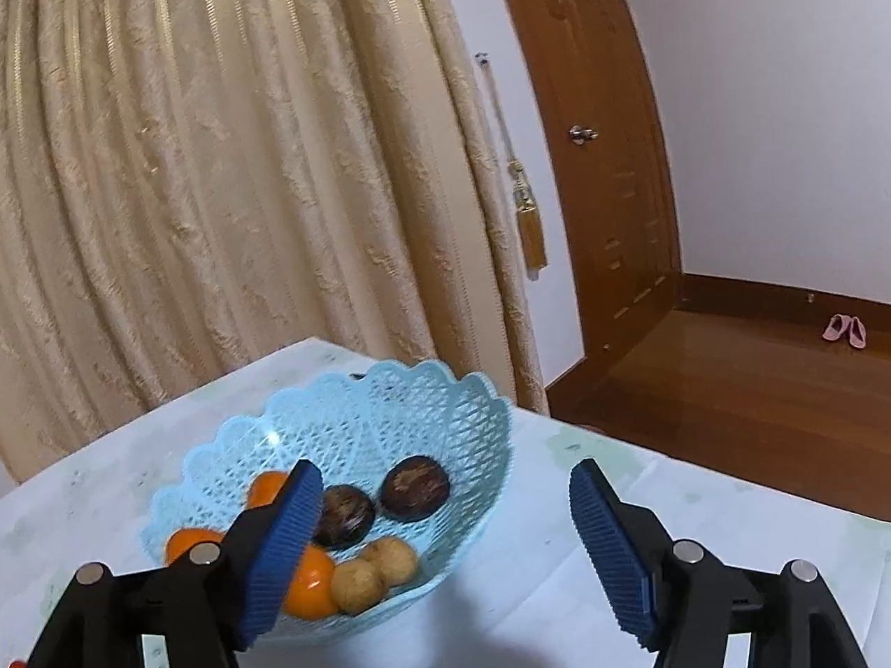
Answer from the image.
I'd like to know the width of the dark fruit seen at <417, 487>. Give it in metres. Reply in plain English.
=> Close to 0.040 m.
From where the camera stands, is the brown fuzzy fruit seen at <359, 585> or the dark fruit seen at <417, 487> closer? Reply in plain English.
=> Going with the brown fuzzy fruit.
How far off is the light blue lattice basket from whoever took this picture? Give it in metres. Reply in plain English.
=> Somewhere near 0.299 m.
